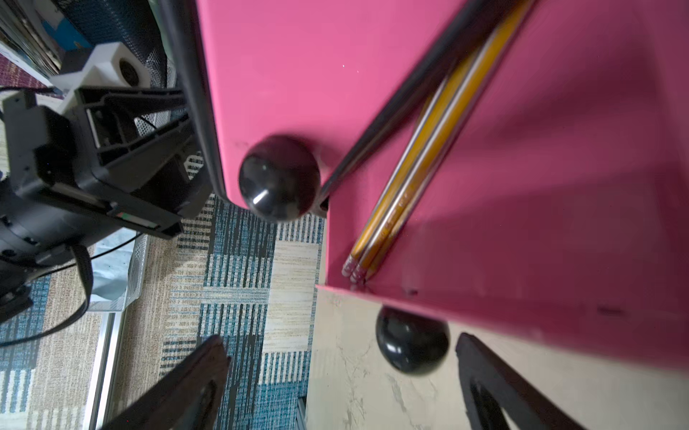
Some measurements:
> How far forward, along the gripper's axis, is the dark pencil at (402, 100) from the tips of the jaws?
For the fingertips to be even with the dark pencil at (402, 100), the arm must advance 0.7 inches.
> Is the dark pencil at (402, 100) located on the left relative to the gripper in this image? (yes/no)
no
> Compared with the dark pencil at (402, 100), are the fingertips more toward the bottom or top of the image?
The fingertips are closer to the bottom edge than the dark pencil at (402, 100).
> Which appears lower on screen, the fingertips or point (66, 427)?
Point (66, 427) is lower in the picture.
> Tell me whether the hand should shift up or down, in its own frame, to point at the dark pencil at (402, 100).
To aim directly at the dark pencil at (402, 100), the end effector must shift, in its own frame, up.
